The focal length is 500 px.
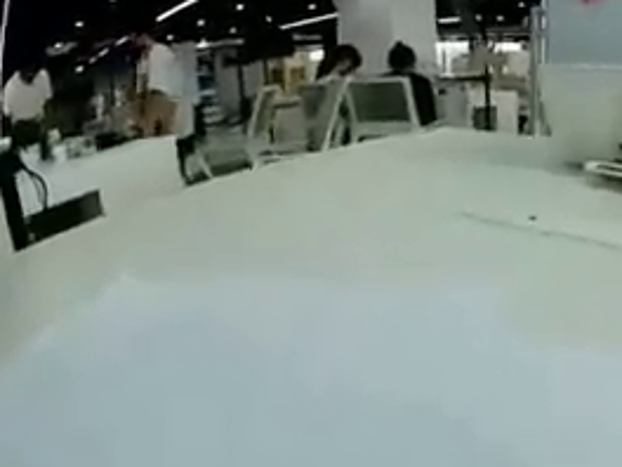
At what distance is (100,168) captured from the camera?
1.928 metres

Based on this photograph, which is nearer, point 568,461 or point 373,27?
point 568,461

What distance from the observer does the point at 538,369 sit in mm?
190

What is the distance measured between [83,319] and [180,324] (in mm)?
89

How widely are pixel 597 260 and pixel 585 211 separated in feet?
0.432

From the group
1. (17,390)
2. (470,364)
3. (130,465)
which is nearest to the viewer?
(130,465)

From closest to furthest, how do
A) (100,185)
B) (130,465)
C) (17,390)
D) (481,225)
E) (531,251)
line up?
1. (130,465)
2. (17,390)
3. (531,251)
4. (481,225)
5. (100,185)

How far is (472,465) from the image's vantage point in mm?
144

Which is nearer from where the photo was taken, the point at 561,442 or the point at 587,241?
the point at 561,442

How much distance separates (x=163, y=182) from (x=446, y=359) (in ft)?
6.823

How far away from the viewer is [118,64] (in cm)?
551.8

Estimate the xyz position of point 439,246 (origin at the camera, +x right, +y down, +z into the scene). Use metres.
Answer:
(0.093, 0.009, 0.352)

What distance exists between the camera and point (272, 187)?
63.6 cm

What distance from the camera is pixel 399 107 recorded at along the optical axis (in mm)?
2866

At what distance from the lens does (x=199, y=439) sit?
181mm

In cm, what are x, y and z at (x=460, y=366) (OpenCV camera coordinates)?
(6.5, 5.8, 20.3)

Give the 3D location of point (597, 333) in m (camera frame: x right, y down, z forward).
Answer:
(0.139, 0.046, 0.209)

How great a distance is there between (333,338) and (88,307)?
201mm

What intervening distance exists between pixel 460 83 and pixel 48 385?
12.338ft

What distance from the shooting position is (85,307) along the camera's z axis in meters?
0.339

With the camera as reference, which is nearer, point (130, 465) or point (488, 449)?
point (488, 449)

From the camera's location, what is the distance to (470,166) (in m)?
0.644

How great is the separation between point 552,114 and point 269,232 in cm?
43.0
